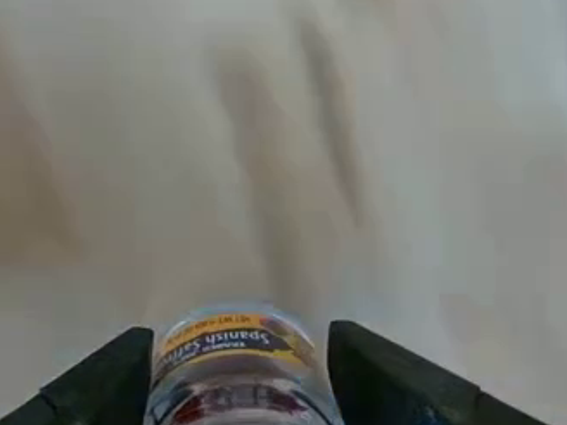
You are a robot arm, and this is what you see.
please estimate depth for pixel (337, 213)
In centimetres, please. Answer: It's 14.6 cm away.
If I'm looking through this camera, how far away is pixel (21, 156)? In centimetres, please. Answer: That's 12.3 cm.
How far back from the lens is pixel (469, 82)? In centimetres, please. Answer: 14.8 cm or so.
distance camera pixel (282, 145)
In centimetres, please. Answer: Maybe 13.9 cm.
